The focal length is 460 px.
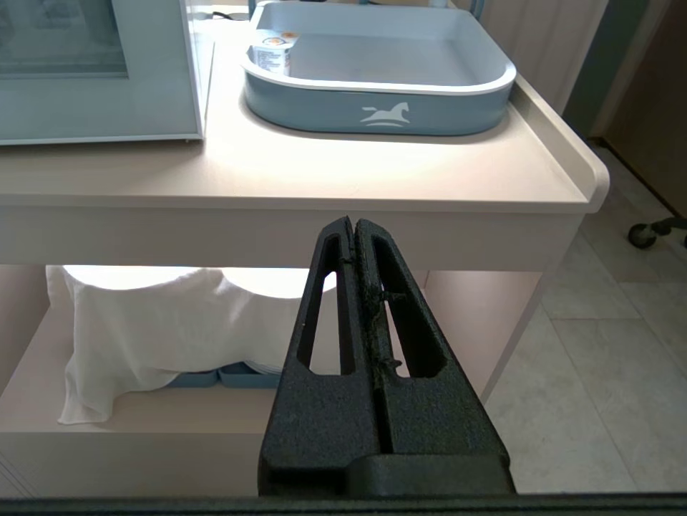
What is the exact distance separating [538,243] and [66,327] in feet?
2.818

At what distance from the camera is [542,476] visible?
1.193 metres

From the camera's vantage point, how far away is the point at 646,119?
216.3cm

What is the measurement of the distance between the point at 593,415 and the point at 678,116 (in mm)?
1413

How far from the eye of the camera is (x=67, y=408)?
2.505ft

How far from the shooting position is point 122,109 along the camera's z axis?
1.468 ft

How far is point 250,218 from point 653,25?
2341 millimetres

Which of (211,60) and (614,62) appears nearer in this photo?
(211,60)

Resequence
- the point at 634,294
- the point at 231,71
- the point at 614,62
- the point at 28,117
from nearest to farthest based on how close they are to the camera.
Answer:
the point at 28,117
the point at 231,71
the point at 634,294
the point at 614,62

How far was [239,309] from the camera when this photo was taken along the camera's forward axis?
0.689 m

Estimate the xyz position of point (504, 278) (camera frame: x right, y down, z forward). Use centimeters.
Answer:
(21.3, 2.7, 62.9)

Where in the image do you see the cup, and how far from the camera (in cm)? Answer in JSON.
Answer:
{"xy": [272, 51], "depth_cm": 55.7}

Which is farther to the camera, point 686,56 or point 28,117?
point 686,56

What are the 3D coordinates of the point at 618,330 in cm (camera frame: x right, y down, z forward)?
(88.5, 23.3, 154.1)

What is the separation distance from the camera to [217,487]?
905mm

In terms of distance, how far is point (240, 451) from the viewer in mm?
806

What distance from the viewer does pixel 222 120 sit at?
0.539 meters

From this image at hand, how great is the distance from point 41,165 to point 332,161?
29.3 centimetres
